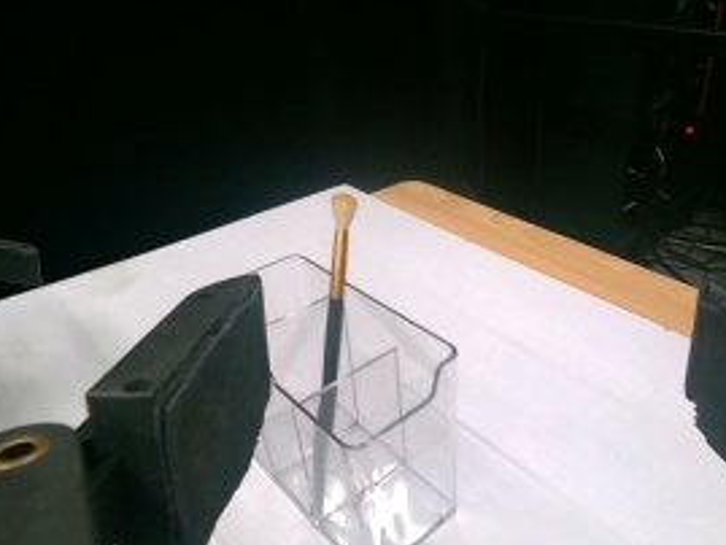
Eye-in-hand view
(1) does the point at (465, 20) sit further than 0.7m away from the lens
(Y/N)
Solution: Y
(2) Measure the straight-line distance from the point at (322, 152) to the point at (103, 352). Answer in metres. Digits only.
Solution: 1.02
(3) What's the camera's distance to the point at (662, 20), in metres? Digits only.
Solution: 1.71
